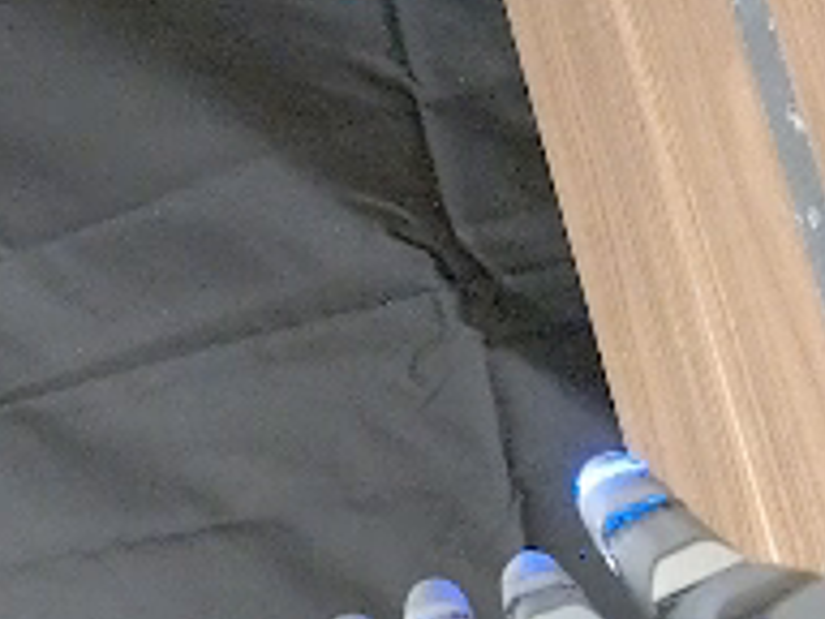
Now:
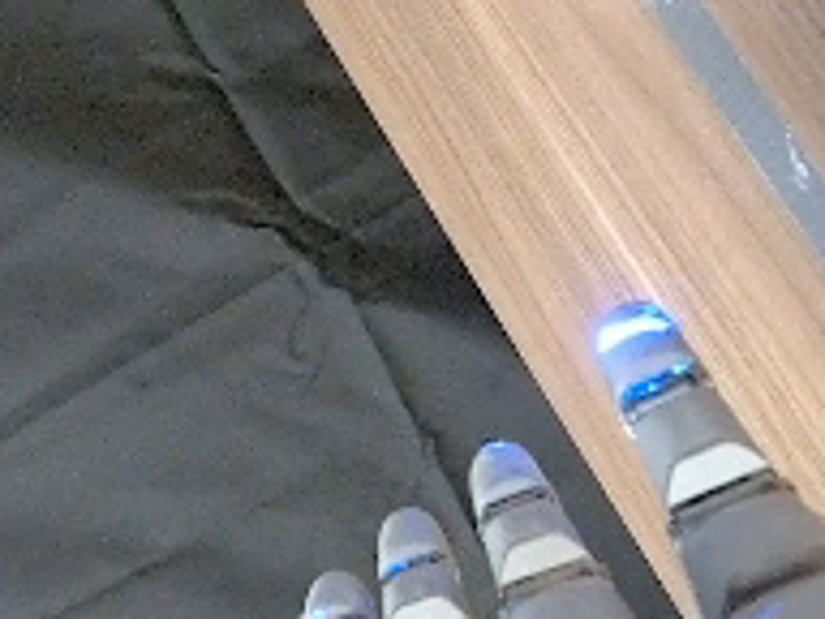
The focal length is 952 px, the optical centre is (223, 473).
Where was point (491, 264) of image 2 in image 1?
[621, 364]
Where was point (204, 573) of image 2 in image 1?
[276, 546]
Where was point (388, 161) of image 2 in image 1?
[552, 222]
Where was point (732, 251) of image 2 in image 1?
[816, 456]
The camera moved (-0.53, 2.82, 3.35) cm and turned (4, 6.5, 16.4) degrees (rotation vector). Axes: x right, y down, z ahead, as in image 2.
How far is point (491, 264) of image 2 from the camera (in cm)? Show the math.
Match in image 1: (621, 364)
Lens distortion: small, but non-square pixels can throw off triangulation
Depth ~ 46.2 cm
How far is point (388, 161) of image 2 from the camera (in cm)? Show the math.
Match in image 1: (552, 222)
Lens distortion: small, but non-square pixels can throw off triangulation
Depth ~ 55.2 cm
